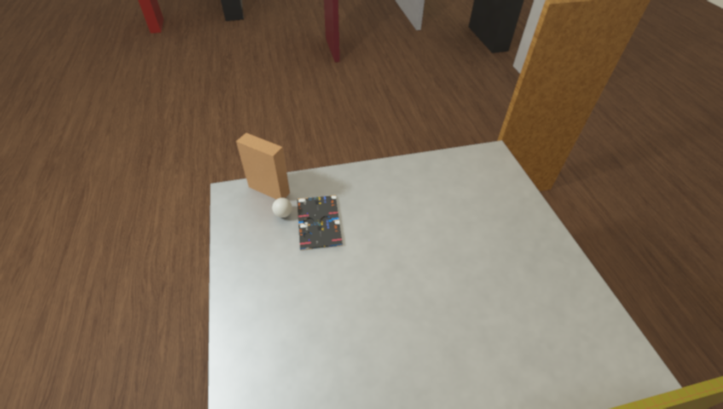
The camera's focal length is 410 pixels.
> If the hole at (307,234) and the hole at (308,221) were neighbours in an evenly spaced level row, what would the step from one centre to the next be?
48 mm
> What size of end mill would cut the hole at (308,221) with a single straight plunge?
32 mm
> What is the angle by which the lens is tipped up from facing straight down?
42°
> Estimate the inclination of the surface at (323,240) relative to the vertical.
89°
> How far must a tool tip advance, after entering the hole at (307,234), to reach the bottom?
5 mm
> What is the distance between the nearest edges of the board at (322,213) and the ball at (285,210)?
18 mm
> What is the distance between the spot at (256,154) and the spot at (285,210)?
174 mm
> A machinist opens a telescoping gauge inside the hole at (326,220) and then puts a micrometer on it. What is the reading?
33 mm
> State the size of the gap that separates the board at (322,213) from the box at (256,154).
37 mm
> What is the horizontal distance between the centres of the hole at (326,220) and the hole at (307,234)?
73 mm
